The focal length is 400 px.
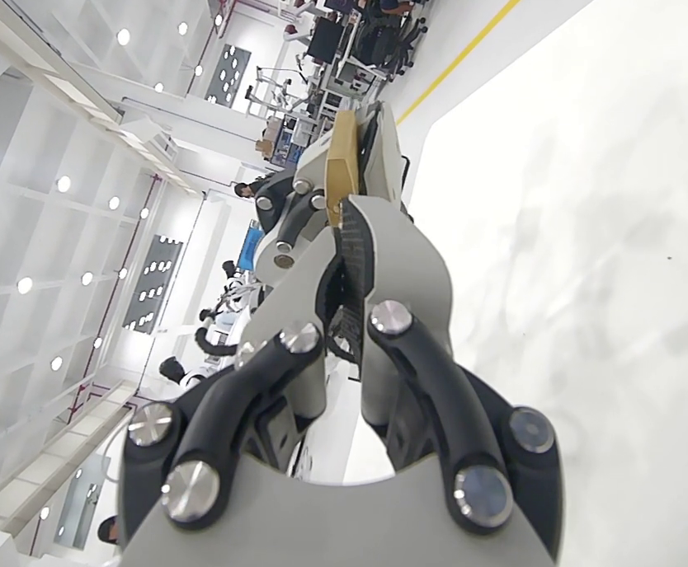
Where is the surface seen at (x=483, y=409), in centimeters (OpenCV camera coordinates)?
(2.5, 2.2, 7.5)

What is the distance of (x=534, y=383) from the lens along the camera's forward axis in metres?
0.281

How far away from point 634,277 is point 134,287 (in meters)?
7.276

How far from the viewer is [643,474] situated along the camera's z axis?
0.641 feet

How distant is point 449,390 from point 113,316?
24.516ft

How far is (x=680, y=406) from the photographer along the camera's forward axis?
0.184m

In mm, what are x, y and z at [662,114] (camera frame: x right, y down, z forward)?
(185, -96, 217)

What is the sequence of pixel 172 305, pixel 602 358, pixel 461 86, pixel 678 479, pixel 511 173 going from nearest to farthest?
pixel 678 479
pixel 602 358
pixel 511 173
pixel 461 86
pixel 172 305

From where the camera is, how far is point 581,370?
0.804ft

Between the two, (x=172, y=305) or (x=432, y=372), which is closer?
(x=432, y=372)

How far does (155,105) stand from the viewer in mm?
5070

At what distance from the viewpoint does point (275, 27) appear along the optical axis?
6464 mm

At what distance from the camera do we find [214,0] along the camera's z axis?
6303mm

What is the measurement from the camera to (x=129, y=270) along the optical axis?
21.198 ft

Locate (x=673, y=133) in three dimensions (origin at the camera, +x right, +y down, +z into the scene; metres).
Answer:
(0.183, -0.082, 0.208)

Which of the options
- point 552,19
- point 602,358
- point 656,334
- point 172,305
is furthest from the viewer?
point 172,305

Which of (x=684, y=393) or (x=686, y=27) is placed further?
(x=686, y=27)

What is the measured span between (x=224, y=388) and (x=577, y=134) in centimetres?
31.6

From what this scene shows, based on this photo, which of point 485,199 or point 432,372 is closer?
point 432,372

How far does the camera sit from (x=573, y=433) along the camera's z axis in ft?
0.790

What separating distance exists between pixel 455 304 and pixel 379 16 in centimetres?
496.5

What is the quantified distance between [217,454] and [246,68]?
7.679 metres

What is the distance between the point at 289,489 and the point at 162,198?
7.245 metres
